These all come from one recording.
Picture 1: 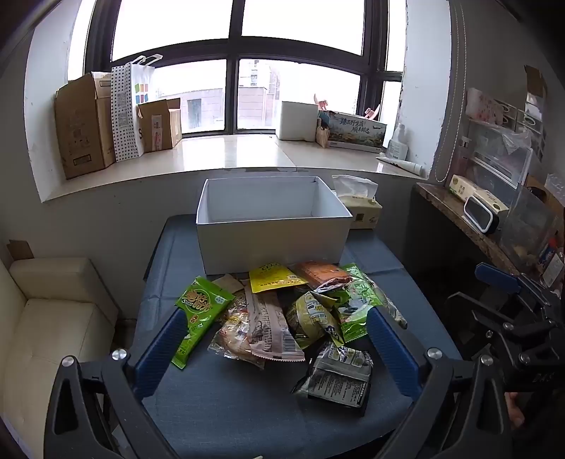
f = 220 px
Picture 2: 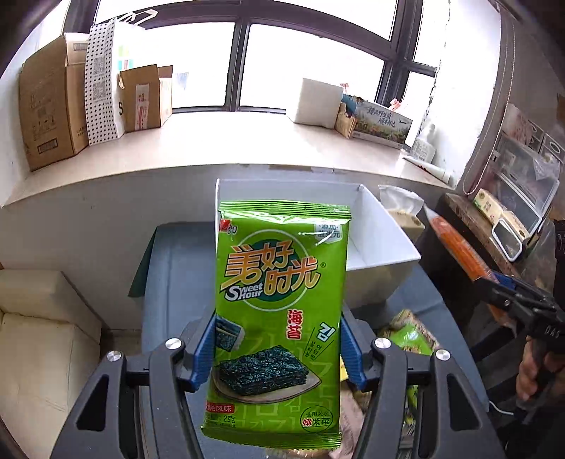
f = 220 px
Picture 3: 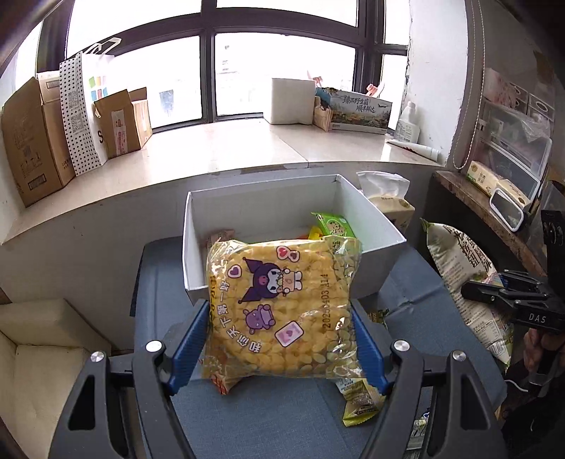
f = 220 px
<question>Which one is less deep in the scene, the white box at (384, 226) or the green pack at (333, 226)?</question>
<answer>In the depth comparison of the white box at (384, 226) and the green pack at (333, 226), the closer one is the white box.</answer>
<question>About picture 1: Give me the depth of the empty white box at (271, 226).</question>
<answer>The camera is separated from the empty white box at (271, 226) by 37.6 centimeters.</answer>
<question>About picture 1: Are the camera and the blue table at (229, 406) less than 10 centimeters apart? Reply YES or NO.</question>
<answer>NO</answer>
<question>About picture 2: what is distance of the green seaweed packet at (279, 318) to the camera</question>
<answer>In camera coordinates, the green seaweed packet at (279, 318) has a depth of 9.7 centimeters.</answer>
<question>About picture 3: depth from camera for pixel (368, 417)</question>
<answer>Pixel (368, 417) has a depth from the camera of 18.5 centimeters.</answer>
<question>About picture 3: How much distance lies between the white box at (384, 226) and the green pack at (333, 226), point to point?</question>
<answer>The straight-line distance between the white box at (384, 226) and the green pack at (333, 226) is 9.7 centimeters.</answer>
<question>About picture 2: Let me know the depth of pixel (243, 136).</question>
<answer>The distance from the camera to pixel (243, 136) comes out to 50.3 centimeters.</answer>
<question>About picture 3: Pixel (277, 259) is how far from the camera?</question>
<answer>The range from the camera to pixel (277, 259) is 11.7 centimeters.</answer>
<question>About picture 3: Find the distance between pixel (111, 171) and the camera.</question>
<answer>The camera is separated from pixel (111, 171) by 42.1 centimeters.</answer>
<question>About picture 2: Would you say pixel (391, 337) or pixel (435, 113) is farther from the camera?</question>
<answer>Between pixel (435, 113) and pixel (391, 337), the one that lies farther from the camera is pixel (435, 113).</answer>
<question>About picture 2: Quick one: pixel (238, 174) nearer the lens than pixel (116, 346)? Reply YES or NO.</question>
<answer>YES</answer>
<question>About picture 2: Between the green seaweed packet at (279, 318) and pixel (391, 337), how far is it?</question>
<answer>The segment joining pixel (391, 337) and the green seaweed packet at (279, 318) has a length of 26.1 centimeters.</answer>
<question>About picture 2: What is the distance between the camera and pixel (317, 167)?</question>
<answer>The range from the camera to pixel (317, 167) is 42.2 centimeters.</answer>
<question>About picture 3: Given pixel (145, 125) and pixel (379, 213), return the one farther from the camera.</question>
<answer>Comparing pixel (379, 213) and pixel (145, 125), the more distant object is pixel (145, 125).</answer>
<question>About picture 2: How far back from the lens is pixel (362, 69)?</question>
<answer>The distance between the lens and pixel (362, 69) is 72.0 centimeters.</answer>
